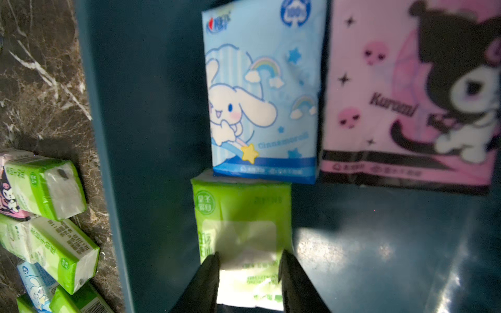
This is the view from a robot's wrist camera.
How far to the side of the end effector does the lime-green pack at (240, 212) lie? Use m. Left by 0.004m.
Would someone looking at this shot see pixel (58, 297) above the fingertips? No.
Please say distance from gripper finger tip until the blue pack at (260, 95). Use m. 0.079m.
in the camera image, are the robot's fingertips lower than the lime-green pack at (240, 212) Yes.
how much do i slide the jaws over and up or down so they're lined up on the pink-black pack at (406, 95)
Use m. Right by 0.052m, then up by 0.080m.
